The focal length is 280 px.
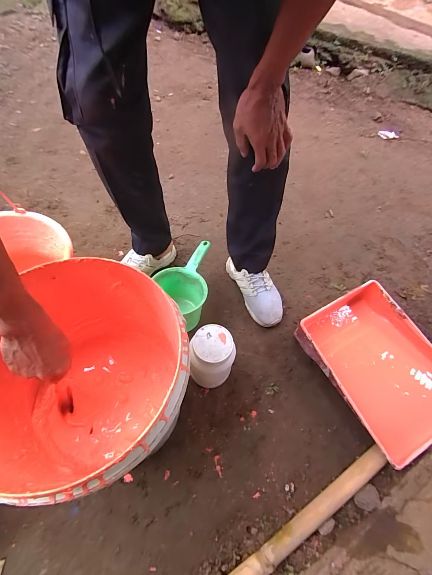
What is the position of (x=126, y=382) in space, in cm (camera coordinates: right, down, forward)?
(-18.5, 19.5, 56.9)

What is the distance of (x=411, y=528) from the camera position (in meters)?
0.512

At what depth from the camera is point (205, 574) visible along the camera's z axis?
1.692 ft

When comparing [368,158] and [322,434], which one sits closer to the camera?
[322,434]

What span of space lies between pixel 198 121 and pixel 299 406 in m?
1.305

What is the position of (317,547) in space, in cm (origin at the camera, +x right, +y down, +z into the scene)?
(19.9, 51.1, 54.3)

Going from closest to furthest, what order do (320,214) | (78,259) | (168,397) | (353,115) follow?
(168,397) → (78,259) → (320,214) → (353,115)

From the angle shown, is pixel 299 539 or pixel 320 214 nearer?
pixel 299 539

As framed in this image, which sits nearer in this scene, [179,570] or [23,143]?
[179,570]

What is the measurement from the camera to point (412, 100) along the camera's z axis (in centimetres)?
164.1

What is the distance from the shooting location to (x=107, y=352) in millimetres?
579

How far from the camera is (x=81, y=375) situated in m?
0.545

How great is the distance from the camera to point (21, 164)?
1.039 metres

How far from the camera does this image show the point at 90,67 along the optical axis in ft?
1.326

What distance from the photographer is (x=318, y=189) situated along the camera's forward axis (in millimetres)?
1119

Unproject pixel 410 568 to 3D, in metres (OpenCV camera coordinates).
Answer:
(0.318, 0.461, 0.453)

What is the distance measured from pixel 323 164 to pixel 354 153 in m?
0.227

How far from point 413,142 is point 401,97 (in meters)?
0.421

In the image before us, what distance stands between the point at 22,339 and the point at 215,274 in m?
0.557

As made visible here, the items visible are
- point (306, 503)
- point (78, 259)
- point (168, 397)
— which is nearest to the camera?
point (168, 397)

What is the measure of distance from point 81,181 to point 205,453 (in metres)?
1.050

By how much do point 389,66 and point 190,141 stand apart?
4.465 feet

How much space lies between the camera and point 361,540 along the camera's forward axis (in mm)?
531
